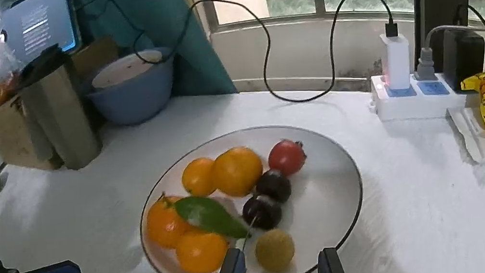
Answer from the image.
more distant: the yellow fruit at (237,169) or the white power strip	the white power strip
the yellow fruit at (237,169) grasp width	38 mm
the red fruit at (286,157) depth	254 mm
